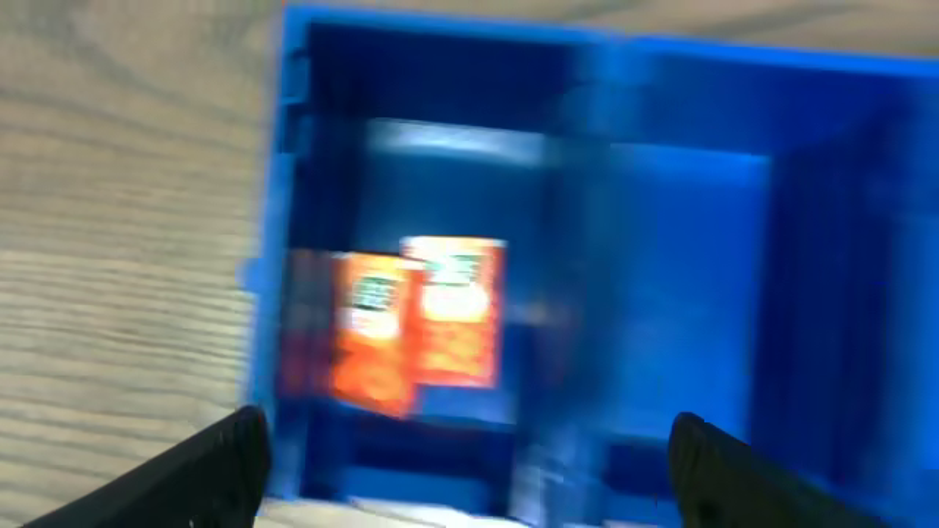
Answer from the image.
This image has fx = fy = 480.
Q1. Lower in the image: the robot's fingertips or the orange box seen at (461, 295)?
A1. the robot's fingertips

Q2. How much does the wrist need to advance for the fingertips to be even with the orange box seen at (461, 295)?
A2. 9.1 centimeters

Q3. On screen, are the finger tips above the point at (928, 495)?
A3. yes

